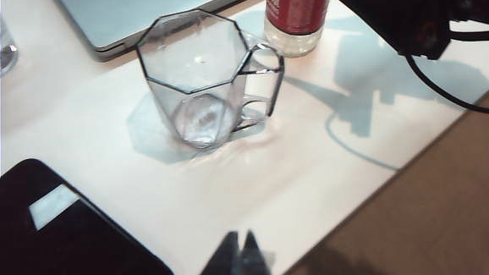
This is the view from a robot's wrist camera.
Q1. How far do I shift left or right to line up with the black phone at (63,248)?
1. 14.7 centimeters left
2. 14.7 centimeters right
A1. 1.

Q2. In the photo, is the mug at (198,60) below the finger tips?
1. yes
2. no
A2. 2.

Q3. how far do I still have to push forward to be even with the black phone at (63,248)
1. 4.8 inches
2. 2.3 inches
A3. 1.

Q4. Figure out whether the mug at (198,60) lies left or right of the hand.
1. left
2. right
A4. 1.

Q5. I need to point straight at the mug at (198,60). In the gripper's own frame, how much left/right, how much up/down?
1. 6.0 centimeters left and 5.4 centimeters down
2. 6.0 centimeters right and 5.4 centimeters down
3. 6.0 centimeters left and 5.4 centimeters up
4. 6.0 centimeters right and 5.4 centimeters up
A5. 1.

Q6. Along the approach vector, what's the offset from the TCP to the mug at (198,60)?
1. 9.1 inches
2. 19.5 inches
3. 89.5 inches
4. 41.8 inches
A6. 1.

